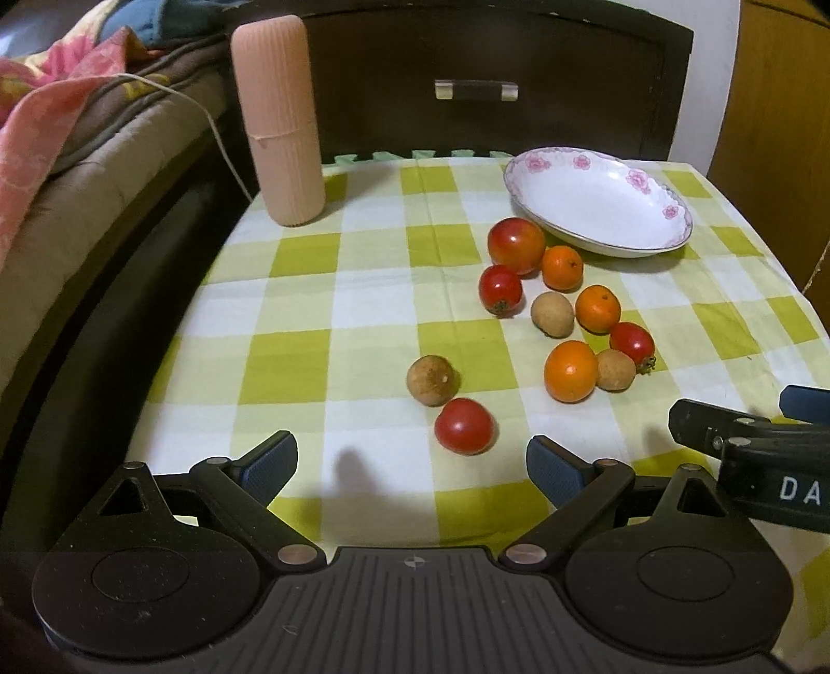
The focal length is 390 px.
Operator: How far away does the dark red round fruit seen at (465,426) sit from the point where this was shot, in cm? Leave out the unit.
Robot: 18.5
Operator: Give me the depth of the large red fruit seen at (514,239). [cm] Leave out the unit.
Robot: 26.0
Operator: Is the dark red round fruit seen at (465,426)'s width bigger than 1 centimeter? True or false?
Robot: true
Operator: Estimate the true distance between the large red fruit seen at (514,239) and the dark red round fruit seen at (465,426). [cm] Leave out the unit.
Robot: 14.5
